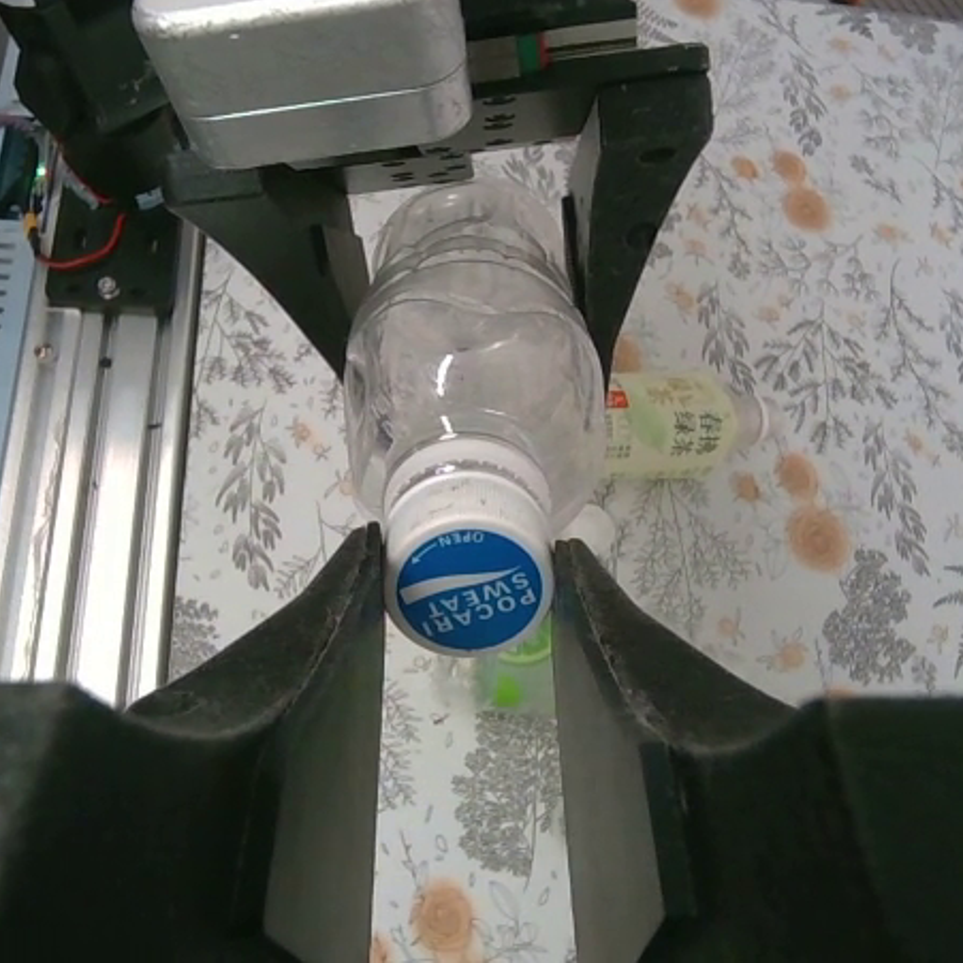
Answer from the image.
> For the yellow-label bottle at pixel (673, 423) to have a larger x coordinate than the white cap at pixel (468, 526), which way must the x-axis increase across the image: left or right?
right
> From the viewpoint of someone looking back toward the camera, is the white cap at pixel (468, 526) right of the yellow-label bottle at pixel (673, 423)?
yes
> Suppose the white cap at pixel (468, 526) and the yellow-label bottle at pixel (673, 423) traded spots. Would the white cap at pixel (468, 526) then be farther from the camera than the yellow-label bottle at pixel (673, 423)?
yes
